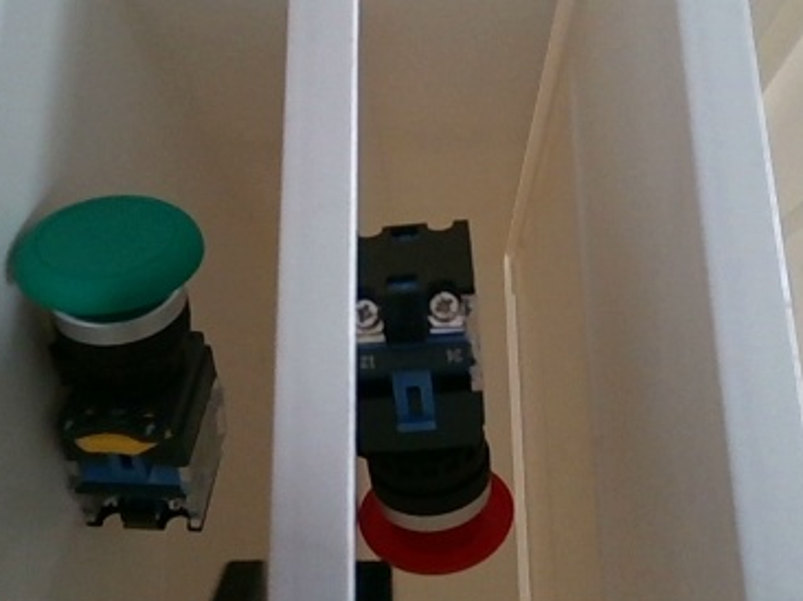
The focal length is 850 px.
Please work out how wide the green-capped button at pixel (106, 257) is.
3.7 cm
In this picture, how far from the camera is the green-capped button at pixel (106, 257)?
17.0 cm
